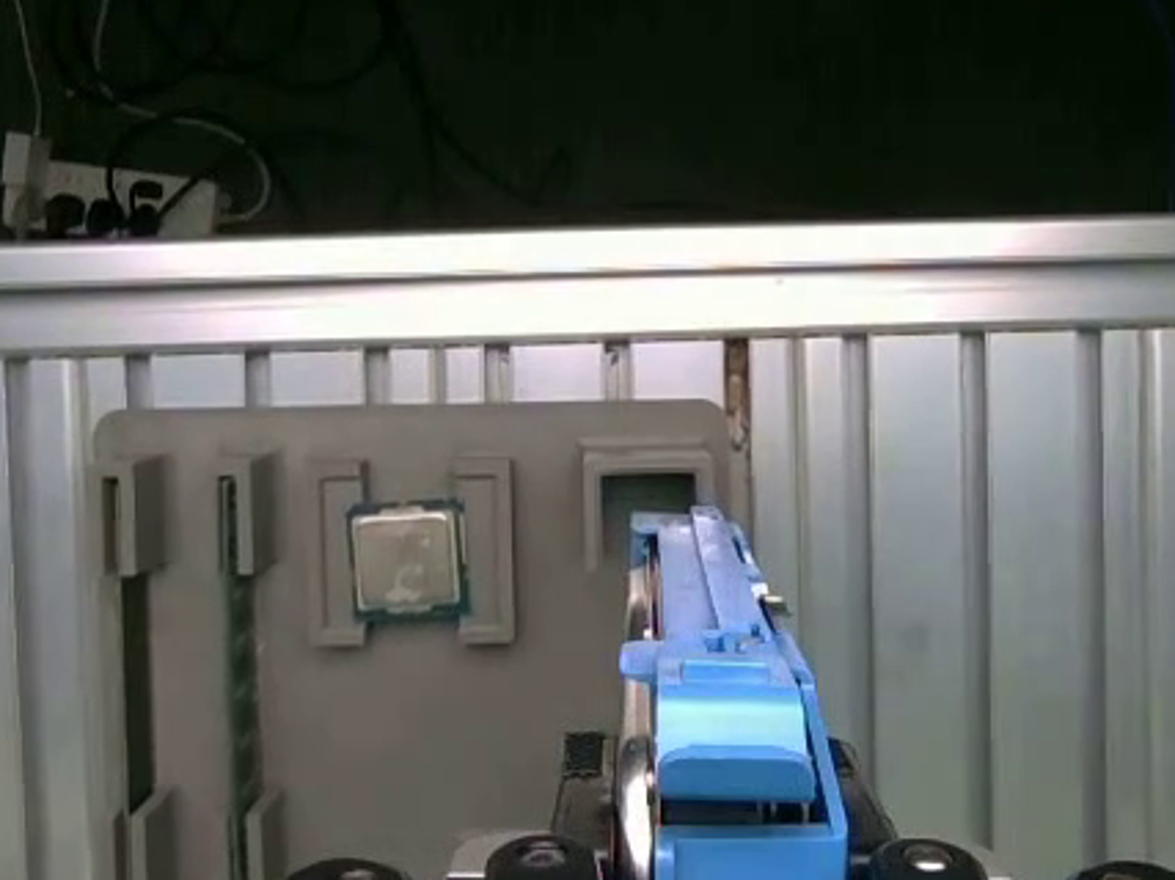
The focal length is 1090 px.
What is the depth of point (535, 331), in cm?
36.2
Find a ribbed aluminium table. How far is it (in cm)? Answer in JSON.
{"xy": [1137, 592], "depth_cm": 37.0}
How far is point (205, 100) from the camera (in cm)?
118.7
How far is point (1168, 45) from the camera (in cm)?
120.9
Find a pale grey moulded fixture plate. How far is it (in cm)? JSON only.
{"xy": [422, 760], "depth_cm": 35.3}
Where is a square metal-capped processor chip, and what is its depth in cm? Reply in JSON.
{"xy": [408, 565], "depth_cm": 34.2}
